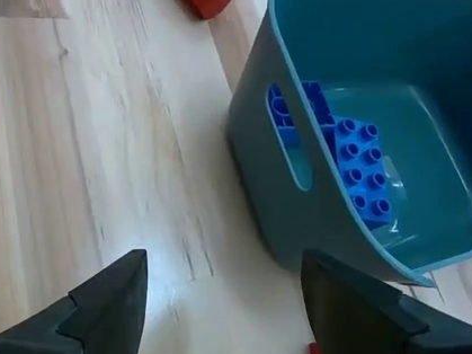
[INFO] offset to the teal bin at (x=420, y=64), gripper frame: Right by 157 mm, up by 58 mm, forward by 183 mm
